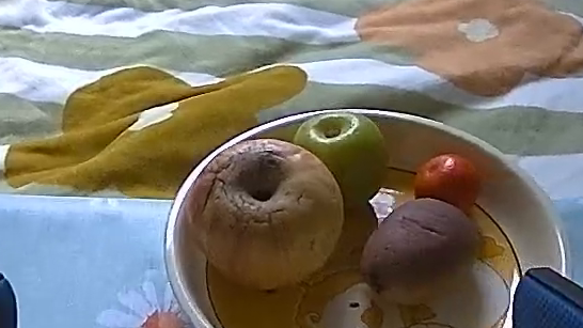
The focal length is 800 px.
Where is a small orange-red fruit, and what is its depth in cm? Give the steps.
Position in the image: (448, 178)
Edge pixels: (416, 170), (479, 187)
Apparent size = sqrt((479 - 416)**2 + (187 - 170)**2) = 65 px
Real size ~ 3.5 cm
Depth = focal length * real size / apparent size = 800 * 3.5 / 65 = 43.1 cm
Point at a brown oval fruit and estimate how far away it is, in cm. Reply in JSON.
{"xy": [422, 246], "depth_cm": 36.9}
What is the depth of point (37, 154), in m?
0.763
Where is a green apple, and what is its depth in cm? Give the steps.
Position in the image: (344, 150)
Edge pixels: (321, 114), (375, 193)
Apparent size = sqrt((375 - 321)**2 + (193 - 114)**2) = 96 px
Real size ~ 5.1 cm
Depth = focal length * real size / apparent size = 800 * 5.1 / 96 = 42.5 cm
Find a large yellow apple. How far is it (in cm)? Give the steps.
Position in the image: (269, 214)
Edge pixels: (236, 285), (302, 148)
Apparent size = sqrt((302 - 236)**2 + (285 - 148)**2) = 152 px
Real size ~ 7.2 cm
Depth = focal length * real size / apparent size = 800 * 7.2 / 152 = 37.9 cm
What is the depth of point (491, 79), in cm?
85.2
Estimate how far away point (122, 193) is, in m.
0.704
